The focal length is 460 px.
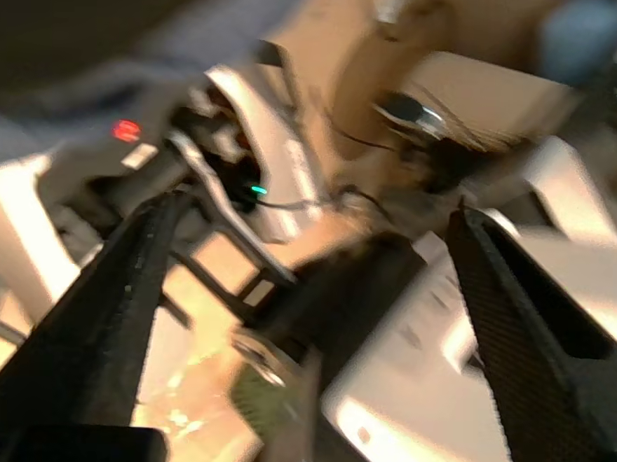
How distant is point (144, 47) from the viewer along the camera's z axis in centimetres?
24.5

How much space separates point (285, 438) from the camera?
0.929ft

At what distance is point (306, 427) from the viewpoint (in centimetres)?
27.6

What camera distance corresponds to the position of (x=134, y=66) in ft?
0.811

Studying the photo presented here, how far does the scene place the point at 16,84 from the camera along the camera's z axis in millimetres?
186

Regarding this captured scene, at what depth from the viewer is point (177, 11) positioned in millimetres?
249
